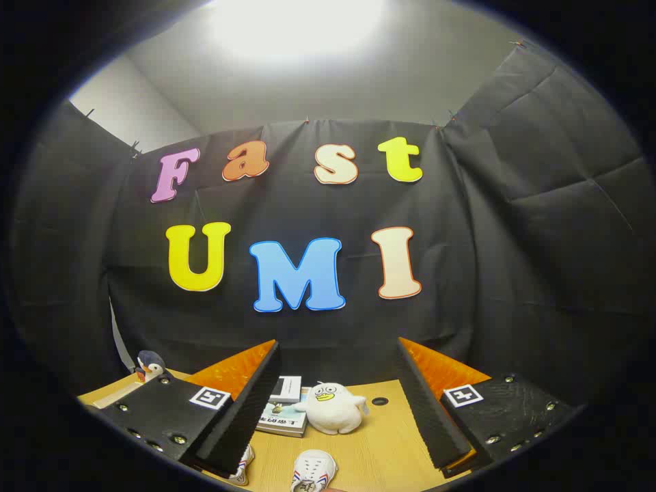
How far away does the spot at pixel <325, 359> sit from the point where this was shot? Report lengths in cm. Round it. Number only.
79
Between the spot at pixel <338, 391> and the spot at pixel <260, 227>, which is nearer the lens?
spot at pixel <338, 391>
how far away is the spot at pixel <430, 295> from the spot at pixel <325, 359>
Report lengths in cm. Round it. Number only.
51
is the spot at pixel <191, 281> further away than 200 cm from cam
(Y/N)
N
How far is the spot at pixel <247, 316> from me, looking through this camera? Report lengths in cm. Round it. Number only.
83
Please determine how far apart the spot at pixel <247, 316> and the spot at pixel <191, 281> are. Report lengths in cm. Round it. Number only.
32
Tell me the distance between the spot at pixel <454, 353> and the spot at pixel <260, 227>. Report lengths in cm. Round it. Number only.
98
